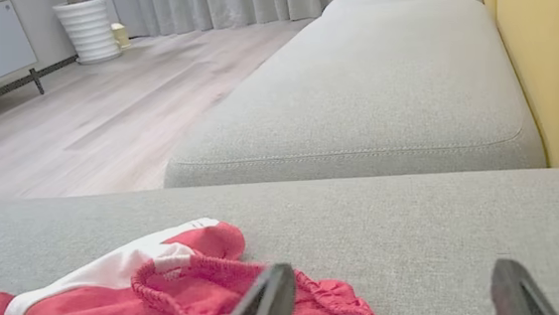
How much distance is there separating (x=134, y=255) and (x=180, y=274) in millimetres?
37

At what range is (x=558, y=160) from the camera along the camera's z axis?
23.41 inches

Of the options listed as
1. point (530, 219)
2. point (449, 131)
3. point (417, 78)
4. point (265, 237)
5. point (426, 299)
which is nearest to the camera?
point (426, 299)

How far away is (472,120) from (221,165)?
0.356 meters

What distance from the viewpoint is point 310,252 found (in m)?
0.372

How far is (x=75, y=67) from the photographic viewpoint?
367.0 centimetres

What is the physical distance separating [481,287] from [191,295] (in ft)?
0.591

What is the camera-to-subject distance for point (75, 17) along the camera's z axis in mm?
3608

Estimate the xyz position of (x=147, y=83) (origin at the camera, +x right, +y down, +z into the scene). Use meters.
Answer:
(-0.666, -0.366, 2.834)

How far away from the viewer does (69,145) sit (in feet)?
6.936

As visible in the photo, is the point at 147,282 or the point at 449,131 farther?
the point at 449,131

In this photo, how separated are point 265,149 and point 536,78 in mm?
416

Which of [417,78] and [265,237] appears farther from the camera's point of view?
[417,78]

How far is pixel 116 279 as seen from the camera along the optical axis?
0.317 m

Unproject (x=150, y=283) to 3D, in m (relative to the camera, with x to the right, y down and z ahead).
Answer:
(-0.077, 0.076, 0.307)

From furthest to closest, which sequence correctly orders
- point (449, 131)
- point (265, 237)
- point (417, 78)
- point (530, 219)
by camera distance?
point (417, 78) > point (449, 131) > point (265, 237) > point (530, 219)

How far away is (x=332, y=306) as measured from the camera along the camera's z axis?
0.277m

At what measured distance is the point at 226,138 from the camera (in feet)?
2.499

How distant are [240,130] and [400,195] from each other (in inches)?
14.76

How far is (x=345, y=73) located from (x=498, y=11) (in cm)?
69.2

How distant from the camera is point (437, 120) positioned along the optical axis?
659 millimetres

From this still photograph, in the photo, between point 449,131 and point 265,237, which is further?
point 449,131

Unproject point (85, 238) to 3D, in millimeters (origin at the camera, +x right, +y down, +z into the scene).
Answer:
(-176, 78, 490)
